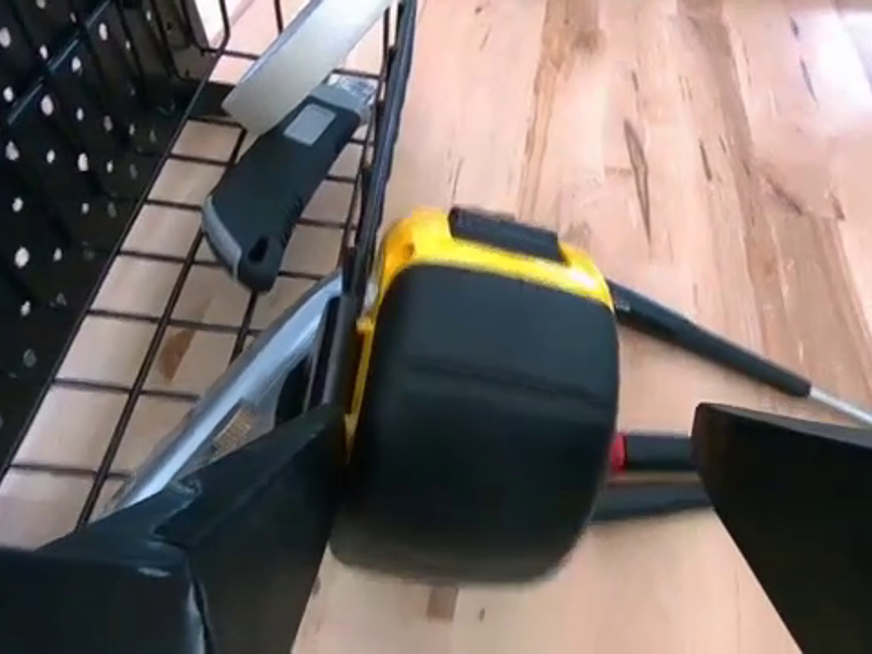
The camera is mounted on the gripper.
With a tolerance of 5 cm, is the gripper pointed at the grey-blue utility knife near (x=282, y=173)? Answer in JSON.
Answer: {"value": false}
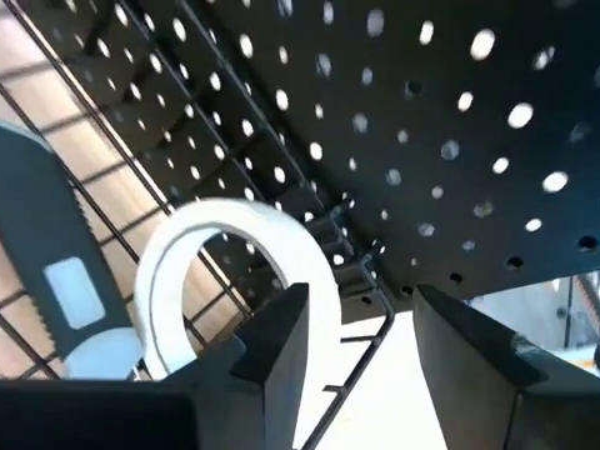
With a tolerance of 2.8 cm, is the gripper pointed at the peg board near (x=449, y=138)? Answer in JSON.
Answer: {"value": false}
